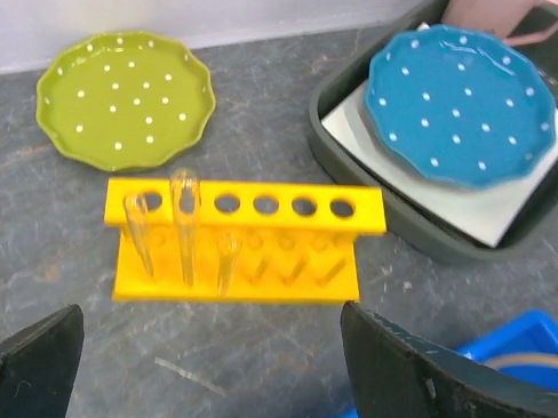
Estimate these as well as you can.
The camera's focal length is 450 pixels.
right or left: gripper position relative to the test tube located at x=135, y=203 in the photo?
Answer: right
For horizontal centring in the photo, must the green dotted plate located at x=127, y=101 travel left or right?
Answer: right
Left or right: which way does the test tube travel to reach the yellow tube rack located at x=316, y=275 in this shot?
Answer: right
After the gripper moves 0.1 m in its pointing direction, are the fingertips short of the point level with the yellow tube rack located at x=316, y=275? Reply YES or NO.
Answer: YES
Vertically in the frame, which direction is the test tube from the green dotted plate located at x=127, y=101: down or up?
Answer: down
